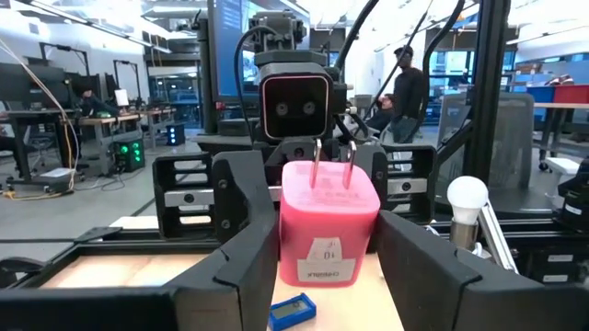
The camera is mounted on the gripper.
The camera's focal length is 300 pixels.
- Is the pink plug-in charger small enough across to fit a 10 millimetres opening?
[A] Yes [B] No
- [B] No
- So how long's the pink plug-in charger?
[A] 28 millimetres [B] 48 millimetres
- [B] 48 millimetres
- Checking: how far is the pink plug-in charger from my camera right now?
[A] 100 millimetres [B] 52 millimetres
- [A] 100 millimetres
